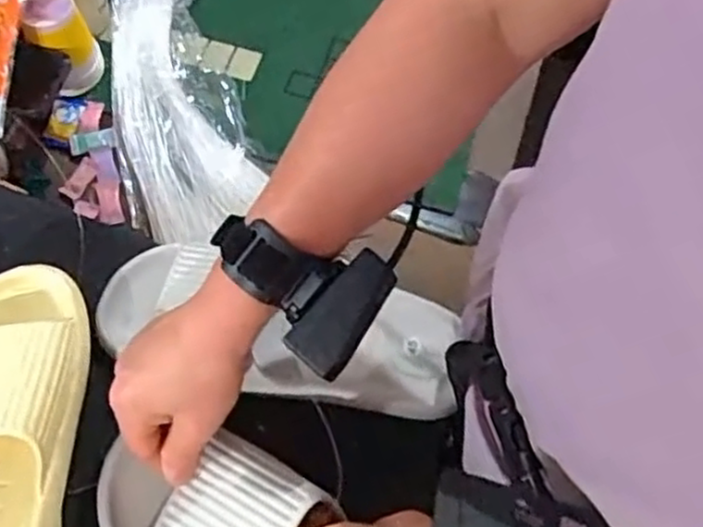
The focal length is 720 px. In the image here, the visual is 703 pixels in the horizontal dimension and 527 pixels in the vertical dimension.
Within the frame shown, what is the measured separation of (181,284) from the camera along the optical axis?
1.647 ft

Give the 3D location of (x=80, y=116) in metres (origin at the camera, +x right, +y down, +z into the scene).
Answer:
(-0.277, -0.149, 0.697)

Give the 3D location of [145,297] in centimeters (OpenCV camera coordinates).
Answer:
(-15.0, 2.4, 51.8)

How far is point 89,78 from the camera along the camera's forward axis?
705 millimetres

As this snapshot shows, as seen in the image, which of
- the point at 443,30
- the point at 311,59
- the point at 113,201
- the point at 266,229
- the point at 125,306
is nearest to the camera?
the point at 443,30

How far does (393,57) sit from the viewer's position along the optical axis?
1.159 feet

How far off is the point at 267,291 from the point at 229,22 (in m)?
0.469

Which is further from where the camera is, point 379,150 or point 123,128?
point 123,128

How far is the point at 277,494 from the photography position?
0.432 m

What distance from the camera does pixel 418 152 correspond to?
38.4 centimetres

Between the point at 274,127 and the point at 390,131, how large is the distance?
365mm

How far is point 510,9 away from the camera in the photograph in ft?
1.137

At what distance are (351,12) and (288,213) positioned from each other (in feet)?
1.504

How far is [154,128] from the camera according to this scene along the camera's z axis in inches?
26.62

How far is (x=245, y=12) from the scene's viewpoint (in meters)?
0.771

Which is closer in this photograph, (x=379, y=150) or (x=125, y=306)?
(x=379, y=150)

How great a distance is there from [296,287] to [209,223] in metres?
0.263

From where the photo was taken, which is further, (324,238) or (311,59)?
(311,59)

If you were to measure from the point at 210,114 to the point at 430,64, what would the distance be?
1.244ft

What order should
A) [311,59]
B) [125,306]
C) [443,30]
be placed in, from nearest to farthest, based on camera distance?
1. [443,30]
2. [125,306]
3. [311,59]

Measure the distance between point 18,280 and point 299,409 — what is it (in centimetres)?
21.2

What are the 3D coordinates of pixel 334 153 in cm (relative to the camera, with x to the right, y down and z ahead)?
(-1.0, -5.8, 37.4)

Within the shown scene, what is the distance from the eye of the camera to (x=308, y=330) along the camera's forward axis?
15.69 inches
